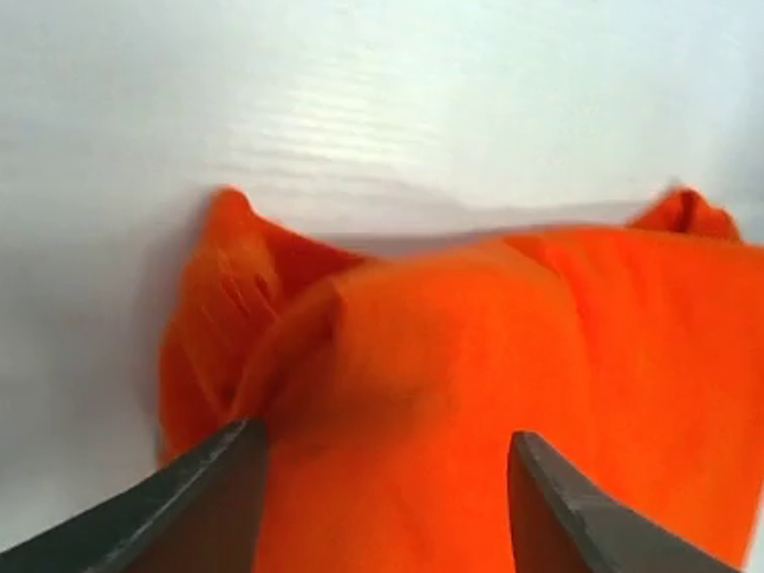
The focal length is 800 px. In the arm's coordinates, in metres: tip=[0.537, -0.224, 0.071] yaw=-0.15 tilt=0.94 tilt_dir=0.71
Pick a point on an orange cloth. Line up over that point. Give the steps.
Orange cloth: at (638, 345)
Spot straight below the gripper: (322, 423)
Offset right in the picture ≈ 0.112 m
Offset up in the picture ≈ 0.001 m
Picture right, in the arm's axes = (cos(yaw), sin(yaw)) = (cos(-0.15), sin(-0.15)) = (0.989, -0.149)
Picture up, in the arm's axes = (-sin(yaw), cos(yaw)) = (0.149, 0.989)
Move = offset right × picture right + offset up × picture up = 0.112 × (0.989, -0.149) + 0.001 × (0.149, 0.989) = (0.111, -0.016) m
Target = tip + move = (0.537, -0.224) + (0.111, -0.016) = (0.648, -0.240) m
Length of the move = √(0.111² + (-0.016)²) = 0.112 m
Lined up already (within 0.02 m)? 0.112 ≥ 0.02, so no
